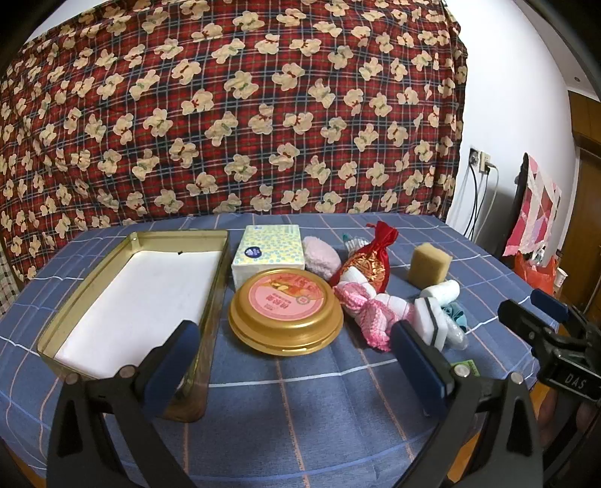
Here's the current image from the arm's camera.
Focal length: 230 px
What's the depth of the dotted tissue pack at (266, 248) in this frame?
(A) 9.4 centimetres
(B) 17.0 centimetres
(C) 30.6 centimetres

(C) 30.6 centimetres

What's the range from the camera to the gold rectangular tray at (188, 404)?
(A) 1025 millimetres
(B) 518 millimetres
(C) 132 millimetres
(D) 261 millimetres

(C) 132 millimetres

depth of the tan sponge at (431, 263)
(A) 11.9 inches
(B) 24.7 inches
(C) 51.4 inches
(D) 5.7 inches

(A) 11.9 inches

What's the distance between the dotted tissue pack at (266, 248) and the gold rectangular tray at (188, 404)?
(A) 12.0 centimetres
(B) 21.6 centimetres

(B) 21.6 centimetres

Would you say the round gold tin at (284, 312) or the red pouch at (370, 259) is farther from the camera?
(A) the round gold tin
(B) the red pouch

(B) the red pouch

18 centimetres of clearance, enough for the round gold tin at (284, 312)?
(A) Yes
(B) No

(A) Yes

